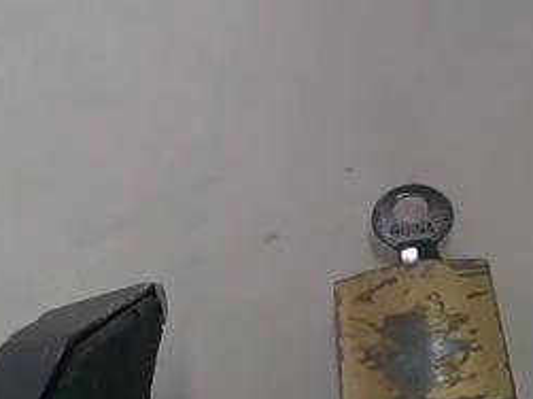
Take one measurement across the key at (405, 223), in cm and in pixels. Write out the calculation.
Actual size ≈ 1.2 cm
Edges: (372, 223), (451, 223)
Apparent size = 451 - 372 = 79 px
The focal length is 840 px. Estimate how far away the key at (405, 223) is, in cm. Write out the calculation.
Distance = focal length · actual size / apparent size = 840 · 1.2 / 79 = 12.8 cm
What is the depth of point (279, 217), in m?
0.134
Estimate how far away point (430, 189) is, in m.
0.128
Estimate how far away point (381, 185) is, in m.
0.135
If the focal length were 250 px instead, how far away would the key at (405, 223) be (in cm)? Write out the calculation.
Distance = focal length · actual size / apparent size = 250 · 1.2 / 79 = 3.8 cm
